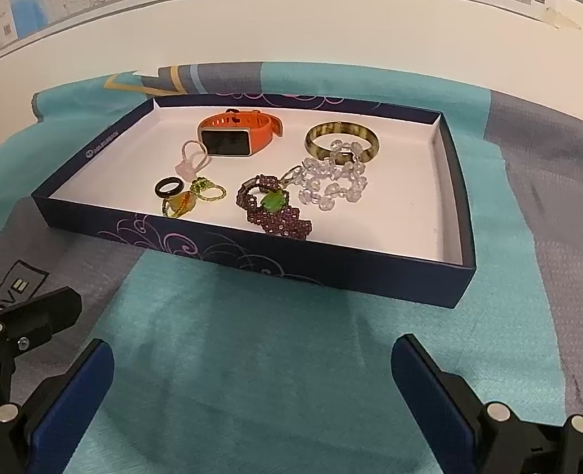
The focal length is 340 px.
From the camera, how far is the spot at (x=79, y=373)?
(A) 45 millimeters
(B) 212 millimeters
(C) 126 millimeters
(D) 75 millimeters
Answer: D
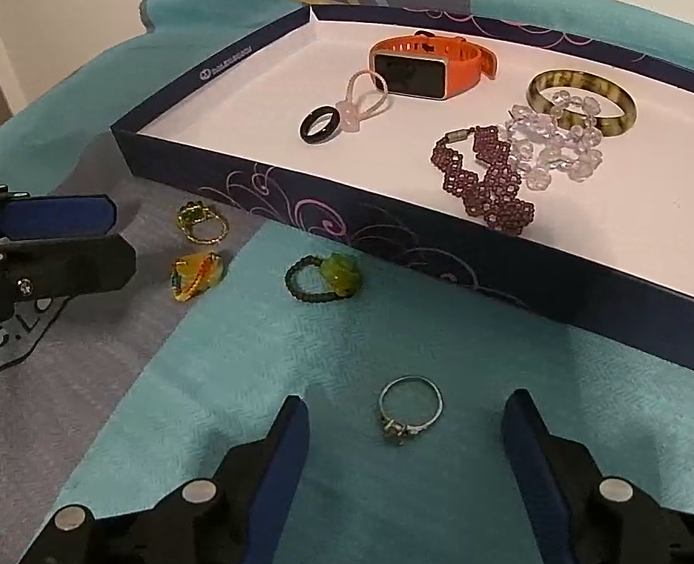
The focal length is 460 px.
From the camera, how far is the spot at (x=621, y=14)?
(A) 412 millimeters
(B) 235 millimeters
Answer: B
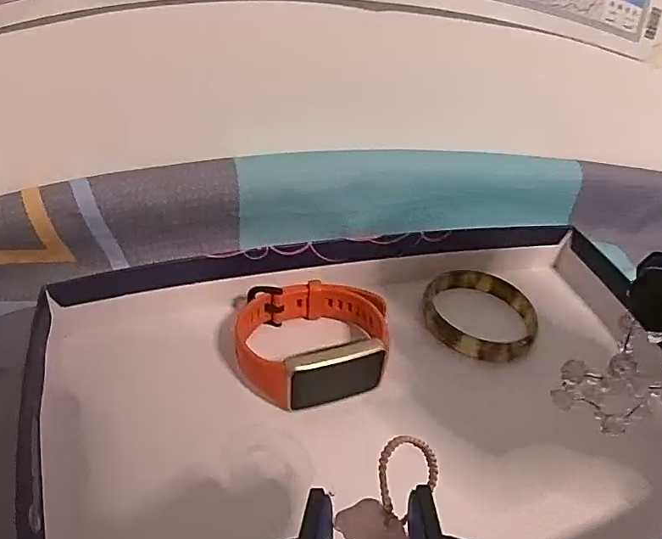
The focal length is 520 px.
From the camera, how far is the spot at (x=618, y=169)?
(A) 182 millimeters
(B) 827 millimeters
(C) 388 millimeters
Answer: C
